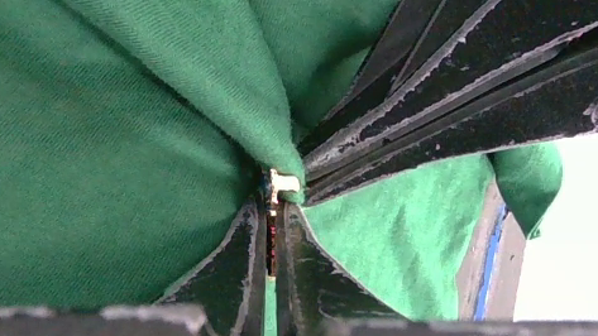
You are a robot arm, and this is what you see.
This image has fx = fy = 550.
Query: On which side, left or right, of the fingers is the green fabric at pixel [57, 19]?
Result: Left
Query: how far is the green fabric at pixel [57, 19] in front of gripper along the direction its pointing
(in metres)
Result: 0.009 m
